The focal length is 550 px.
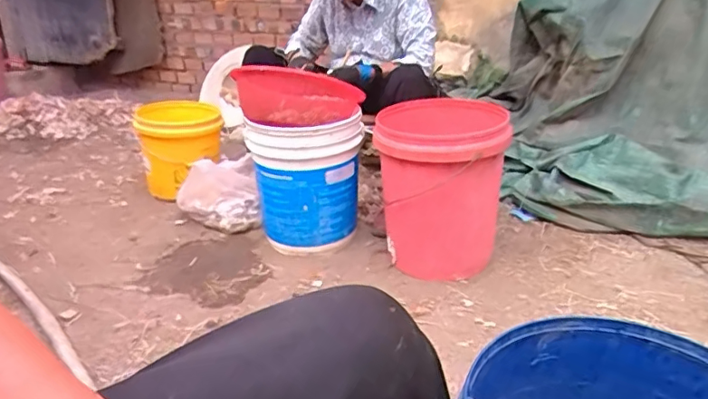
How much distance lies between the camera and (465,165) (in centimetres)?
116.4

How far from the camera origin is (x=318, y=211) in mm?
1365

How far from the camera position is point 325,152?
130.5cm

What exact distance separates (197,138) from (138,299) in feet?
1.912

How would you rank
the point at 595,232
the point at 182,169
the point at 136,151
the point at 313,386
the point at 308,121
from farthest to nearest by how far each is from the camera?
the point at 136,151
the point at 182,169
the point at 595,232
the point at 308,121
the point at 313,386

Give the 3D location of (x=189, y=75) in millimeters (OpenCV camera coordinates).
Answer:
(-795, -598, 2664)

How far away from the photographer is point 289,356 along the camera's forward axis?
1.186ft

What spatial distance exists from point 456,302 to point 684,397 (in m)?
0.664

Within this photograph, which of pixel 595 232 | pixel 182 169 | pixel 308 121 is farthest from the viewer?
pixel 182 169

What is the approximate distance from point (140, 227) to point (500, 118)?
1033 millimetres

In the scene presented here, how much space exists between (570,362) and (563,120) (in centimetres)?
123.4

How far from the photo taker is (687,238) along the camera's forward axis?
1.394m

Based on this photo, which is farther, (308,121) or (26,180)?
(26,180)

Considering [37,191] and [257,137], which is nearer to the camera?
[257,137]

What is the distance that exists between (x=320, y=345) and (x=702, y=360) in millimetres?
409

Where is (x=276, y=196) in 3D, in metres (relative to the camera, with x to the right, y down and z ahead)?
(-0.192, -0.008, 1.367)

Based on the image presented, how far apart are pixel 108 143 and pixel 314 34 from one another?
1000 millimetres

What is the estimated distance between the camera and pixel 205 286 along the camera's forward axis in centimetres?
131.6

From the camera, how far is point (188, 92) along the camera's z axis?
8.902ft

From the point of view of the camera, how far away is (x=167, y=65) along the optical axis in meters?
2.692

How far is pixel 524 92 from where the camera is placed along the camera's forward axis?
2.010m

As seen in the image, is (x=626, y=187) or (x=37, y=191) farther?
(x=37, y=191)

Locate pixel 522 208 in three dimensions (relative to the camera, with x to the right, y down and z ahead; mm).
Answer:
(492, 25, 1606)
